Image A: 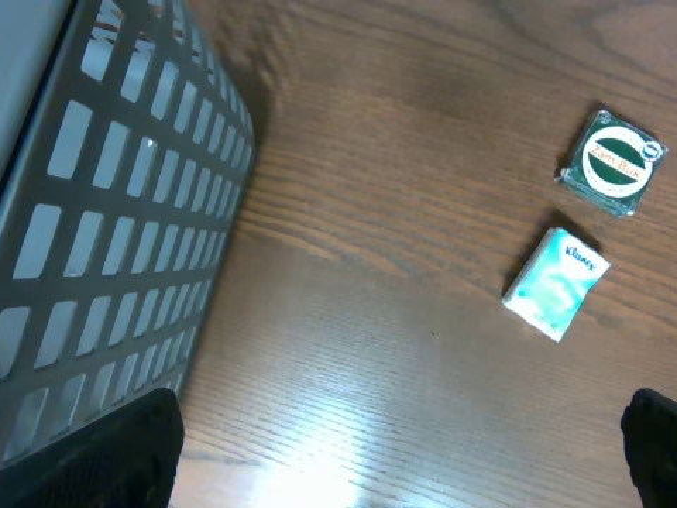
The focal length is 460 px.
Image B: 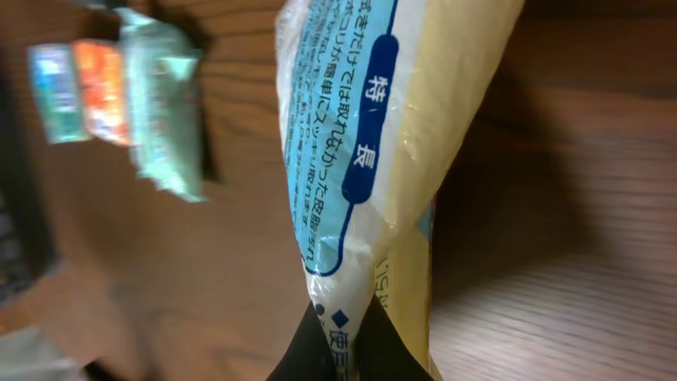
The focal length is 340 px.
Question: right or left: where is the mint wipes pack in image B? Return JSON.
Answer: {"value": "left"}

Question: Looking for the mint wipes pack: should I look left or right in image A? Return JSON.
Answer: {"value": "right"}

